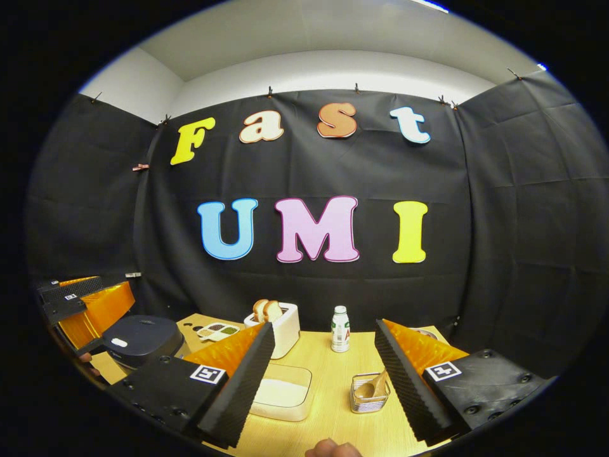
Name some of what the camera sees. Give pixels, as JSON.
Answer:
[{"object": "rice cooker", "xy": [137, 341]}, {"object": "chopstick holder", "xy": [370, 393]}]

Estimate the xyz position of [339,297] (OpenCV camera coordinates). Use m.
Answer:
(0.145, 0.337, 0.815)

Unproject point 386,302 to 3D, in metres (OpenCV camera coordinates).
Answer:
(0.357, 0.372, 0.784)

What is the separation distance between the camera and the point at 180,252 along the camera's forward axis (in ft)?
2.848

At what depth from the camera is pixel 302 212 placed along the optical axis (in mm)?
870

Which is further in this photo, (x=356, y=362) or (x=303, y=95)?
(x=303, y=95)

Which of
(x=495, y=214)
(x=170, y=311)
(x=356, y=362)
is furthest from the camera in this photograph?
(x=170, y=311)

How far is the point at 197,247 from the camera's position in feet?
2.931

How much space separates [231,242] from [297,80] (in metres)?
1.182

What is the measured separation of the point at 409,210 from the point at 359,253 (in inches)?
12.57

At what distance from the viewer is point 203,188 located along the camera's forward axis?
91.6 centimetres

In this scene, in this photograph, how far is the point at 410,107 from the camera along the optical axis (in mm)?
864

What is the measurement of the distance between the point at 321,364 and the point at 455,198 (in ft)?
3.300

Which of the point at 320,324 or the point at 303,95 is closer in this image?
the point at 320,324

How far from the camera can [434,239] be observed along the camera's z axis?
783 mm

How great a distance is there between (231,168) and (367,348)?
1053mm

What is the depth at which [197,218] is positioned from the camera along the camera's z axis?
0.901m

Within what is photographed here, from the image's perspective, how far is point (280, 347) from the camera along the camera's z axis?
0.532 metres
